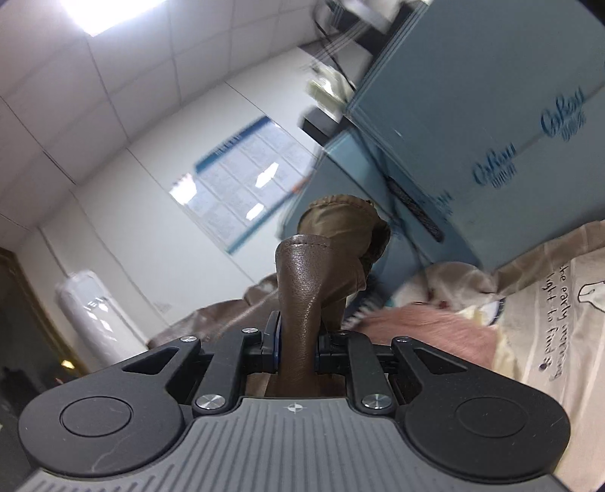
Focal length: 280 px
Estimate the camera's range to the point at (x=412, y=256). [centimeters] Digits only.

35.4

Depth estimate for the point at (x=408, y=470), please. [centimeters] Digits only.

3.5

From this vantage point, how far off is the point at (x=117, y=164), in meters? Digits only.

2.039

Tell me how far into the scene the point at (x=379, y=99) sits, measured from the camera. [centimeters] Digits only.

22.7

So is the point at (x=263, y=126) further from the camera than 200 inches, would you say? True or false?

False

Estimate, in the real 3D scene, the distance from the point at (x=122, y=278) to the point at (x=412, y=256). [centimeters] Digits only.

212.8

